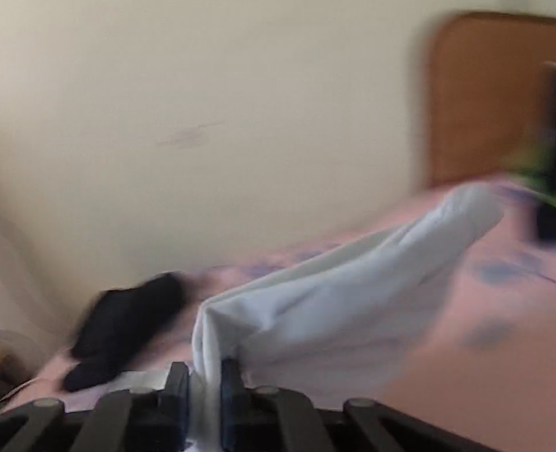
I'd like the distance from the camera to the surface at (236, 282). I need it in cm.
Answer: 59.2 cm
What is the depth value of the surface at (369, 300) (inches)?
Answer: 5.2 in
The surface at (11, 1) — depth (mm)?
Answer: 532 mm
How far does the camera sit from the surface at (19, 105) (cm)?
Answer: 63.0 cm
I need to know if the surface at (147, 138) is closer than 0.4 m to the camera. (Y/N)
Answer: N
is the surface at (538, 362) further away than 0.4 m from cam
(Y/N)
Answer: N
